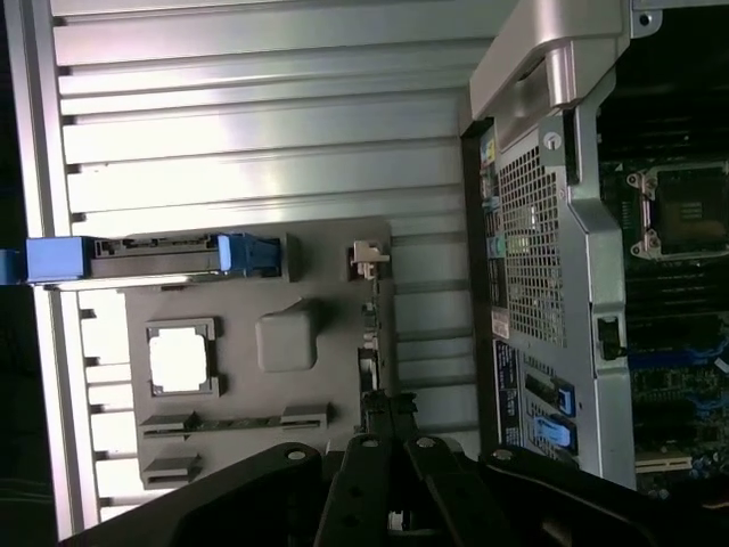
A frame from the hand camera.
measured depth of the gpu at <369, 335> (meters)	0.30
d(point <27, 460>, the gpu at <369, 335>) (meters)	1.42
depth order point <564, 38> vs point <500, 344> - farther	point <500, 344>
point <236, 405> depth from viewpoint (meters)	0.37
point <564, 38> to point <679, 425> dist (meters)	0.32
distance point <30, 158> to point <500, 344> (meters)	0.41
